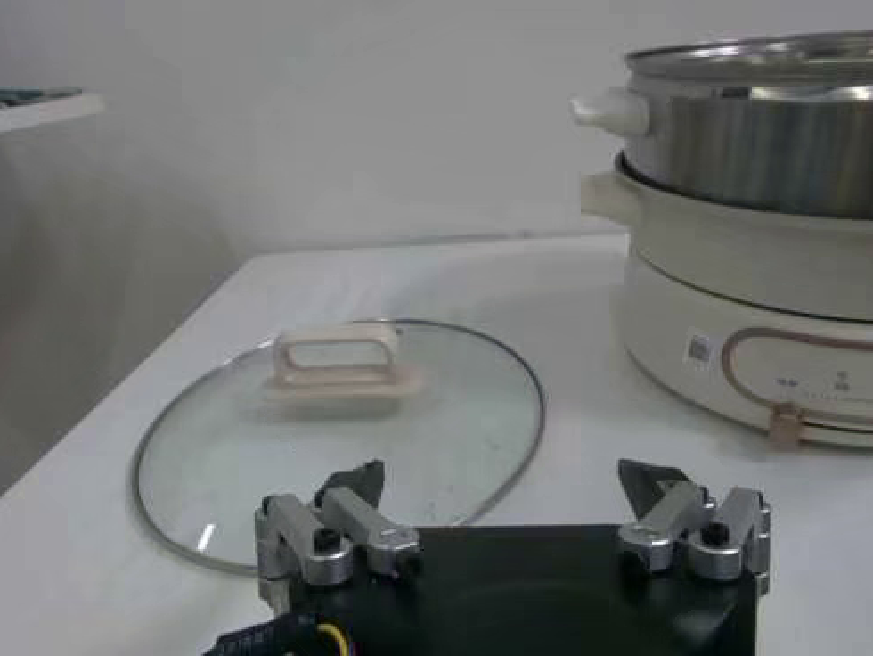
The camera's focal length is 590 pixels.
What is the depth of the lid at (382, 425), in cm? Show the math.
True size ≈ 28.1 cm
Endpoints: (132, 484), (540, 389)
Size in the image = sqrt((540 - 132)^2 + (484 - 389)^2) = 419 px
Distance = focal length * true size / size in the image = 590 * 28.1 / 419 = 39.6 cm
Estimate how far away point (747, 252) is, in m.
0.323
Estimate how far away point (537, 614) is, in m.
0.134
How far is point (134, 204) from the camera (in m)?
0.750
